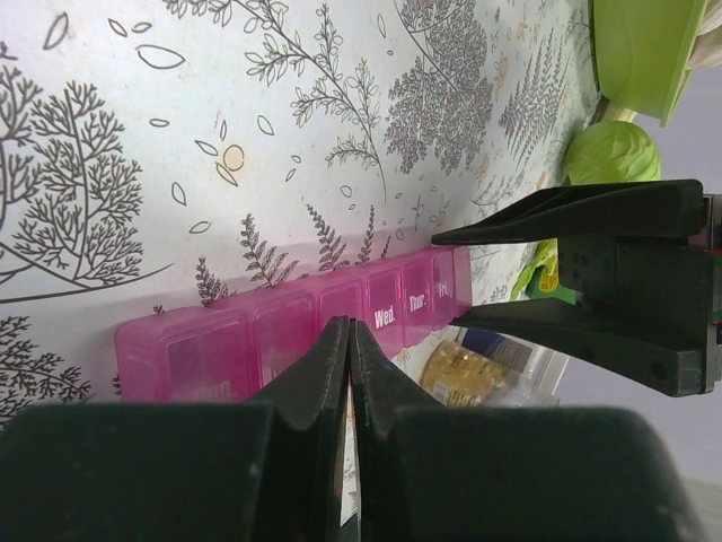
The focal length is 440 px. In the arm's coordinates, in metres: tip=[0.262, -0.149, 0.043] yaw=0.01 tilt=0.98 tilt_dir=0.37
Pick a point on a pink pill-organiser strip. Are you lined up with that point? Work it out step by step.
Pink pill-organiser strip: pixel (217, 352)
Going straight down, the gripper lands at: (282, 297)
Offset right in the picture ~ -0.045 m
Offset up in the picture ~ 0.018 m, after correcting for the viewing angle (in raw pixels, the point is below the landing spot)
Picture right, in the arm's axes = (cos(yaw), sin(yaw)) = (cos(0.01), sin(0.01)) = (1.000, 0.010)
Picture up, in the arm's axes = (-sin(yaw), cos(yaw)) = (-0.010, 1.000)
Move = offset right * picture right + offset up * picture up = -0.045 * (1.000, 0.010) + 0.018 * (-0.010, 1.000) = (-0.045, 0.018) m
New position = tip + move = (0.262, -0.149) + (-0.045, 0.018) = (0.217, -0.131) m
Length of the move = sqrt((-0.045)**2 + 0.018**2) = 0.048 m
Lined up (within 0.02 m)? 0.048 >= 0.02, so no
